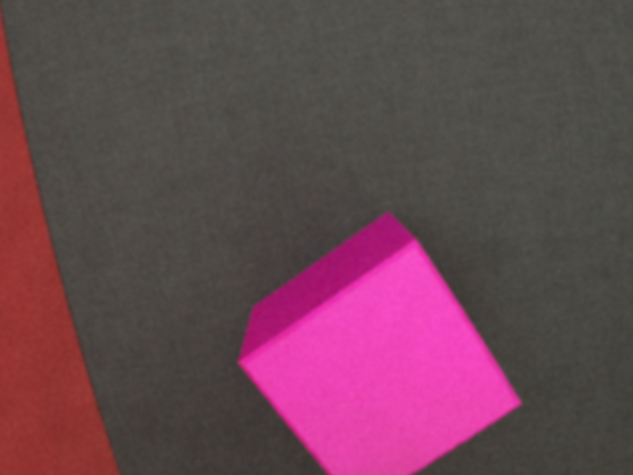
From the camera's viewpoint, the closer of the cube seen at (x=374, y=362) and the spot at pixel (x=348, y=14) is the cube seen at (x=374, y=362).
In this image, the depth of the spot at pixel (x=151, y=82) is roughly twenty-three centimetres.
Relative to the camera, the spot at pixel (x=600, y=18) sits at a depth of twenty-three centimetres.
